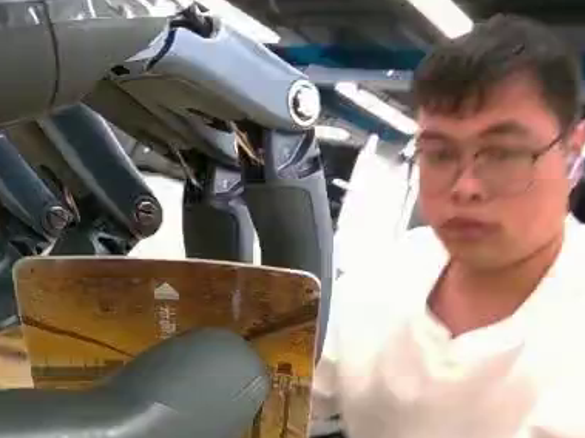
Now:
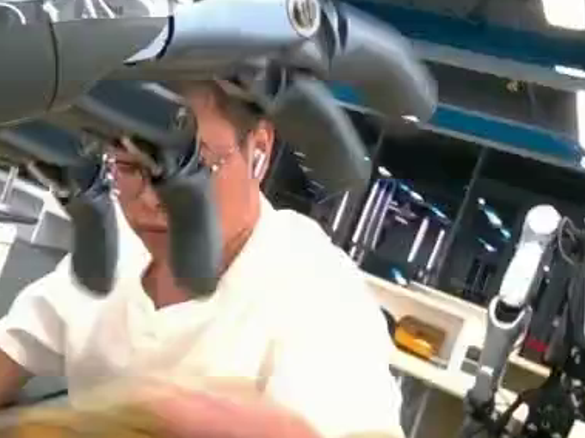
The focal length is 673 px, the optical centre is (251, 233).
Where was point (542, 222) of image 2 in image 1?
out of view
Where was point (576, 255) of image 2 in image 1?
out of view
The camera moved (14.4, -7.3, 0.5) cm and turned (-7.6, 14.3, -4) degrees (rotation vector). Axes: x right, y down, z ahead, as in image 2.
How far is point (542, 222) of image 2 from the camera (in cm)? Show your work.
In image 1: out of view, so can't triangulate
Depth by eye ≈ 175.1 cm
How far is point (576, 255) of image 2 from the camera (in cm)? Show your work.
In image 1: out of view, so can't triangulate
Depth by eye ≈ 171.4 cm
